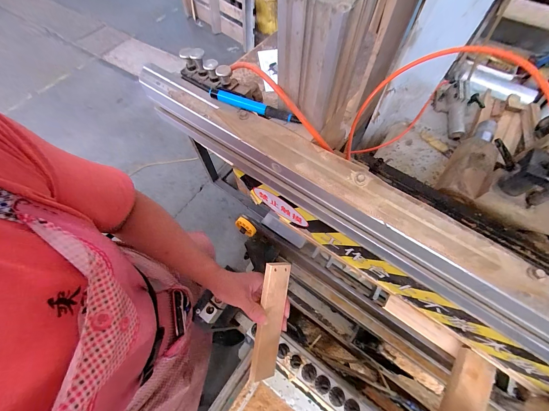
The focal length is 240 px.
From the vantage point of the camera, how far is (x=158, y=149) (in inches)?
66.71

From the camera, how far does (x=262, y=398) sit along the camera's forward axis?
1073 mm

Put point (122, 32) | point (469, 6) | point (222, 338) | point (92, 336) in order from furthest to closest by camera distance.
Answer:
point (122, 32), point (222, 338), point (469, 6), point (92, 336)

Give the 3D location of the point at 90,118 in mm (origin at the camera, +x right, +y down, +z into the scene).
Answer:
(-1297, -615, 1686)

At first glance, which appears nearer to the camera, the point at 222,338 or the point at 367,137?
the point at 367,137

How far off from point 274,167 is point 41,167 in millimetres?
225

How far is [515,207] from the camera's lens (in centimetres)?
43.1

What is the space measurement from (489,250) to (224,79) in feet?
1.09

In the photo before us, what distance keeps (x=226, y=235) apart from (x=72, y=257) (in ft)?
4.05

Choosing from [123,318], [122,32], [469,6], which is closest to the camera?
[123,318]

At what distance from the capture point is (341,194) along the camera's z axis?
24.7 cm

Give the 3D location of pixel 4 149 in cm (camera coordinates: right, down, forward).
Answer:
(-21.3, -4.4, 18.8)

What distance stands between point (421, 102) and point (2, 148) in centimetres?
83.8

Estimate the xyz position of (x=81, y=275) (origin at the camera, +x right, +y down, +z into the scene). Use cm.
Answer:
(-18.9, 6.9, 23.4)

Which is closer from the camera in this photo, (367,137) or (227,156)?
(227,156)

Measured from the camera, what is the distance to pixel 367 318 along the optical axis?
0.54 m

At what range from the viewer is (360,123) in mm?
1038

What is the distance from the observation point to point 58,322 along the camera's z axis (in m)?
0.21

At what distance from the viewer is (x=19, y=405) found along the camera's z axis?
0.17 meters

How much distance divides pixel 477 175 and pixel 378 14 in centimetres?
49.5

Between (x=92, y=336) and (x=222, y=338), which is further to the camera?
(x=222, y=338)

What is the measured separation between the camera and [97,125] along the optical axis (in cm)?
169.3

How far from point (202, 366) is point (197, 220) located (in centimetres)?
97.7
